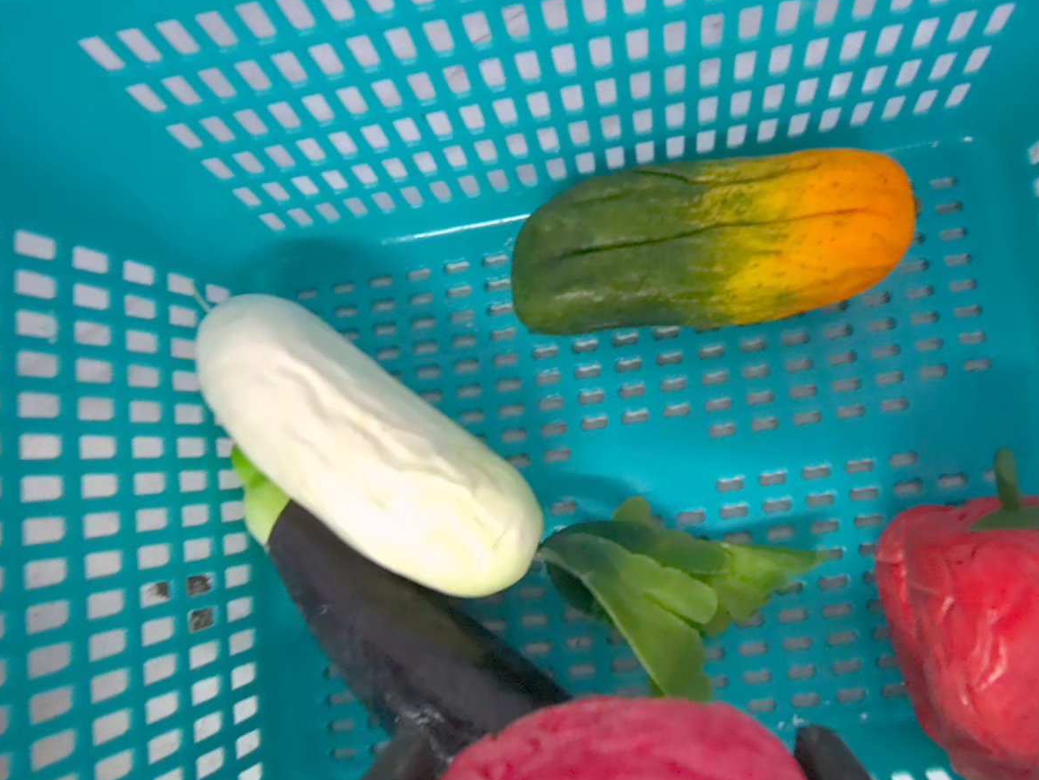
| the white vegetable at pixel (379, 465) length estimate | 126 mm. |
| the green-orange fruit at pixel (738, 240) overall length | 123 mm. |
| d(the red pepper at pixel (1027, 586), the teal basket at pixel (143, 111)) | 266 mm. |
